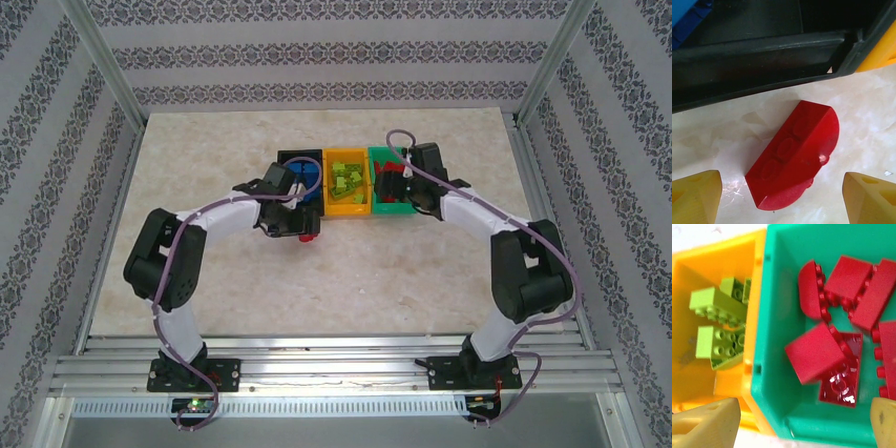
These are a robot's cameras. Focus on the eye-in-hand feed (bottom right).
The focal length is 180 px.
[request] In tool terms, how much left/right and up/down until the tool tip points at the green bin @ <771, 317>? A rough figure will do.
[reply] left: 1 inch, up: 1 inch
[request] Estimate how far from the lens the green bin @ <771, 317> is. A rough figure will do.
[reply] 5 inches
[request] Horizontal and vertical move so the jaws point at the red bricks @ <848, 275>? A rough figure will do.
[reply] right: 2 inches, up: 2 inches
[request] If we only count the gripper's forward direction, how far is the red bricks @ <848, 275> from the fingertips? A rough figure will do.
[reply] 4 inches
